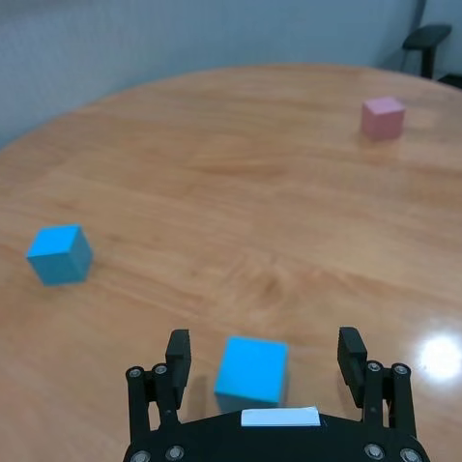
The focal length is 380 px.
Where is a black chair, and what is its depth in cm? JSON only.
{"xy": [427, 40], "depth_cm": 106.1}
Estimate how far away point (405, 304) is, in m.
0.230
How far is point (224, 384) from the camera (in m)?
0.170
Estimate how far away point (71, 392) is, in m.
0.210
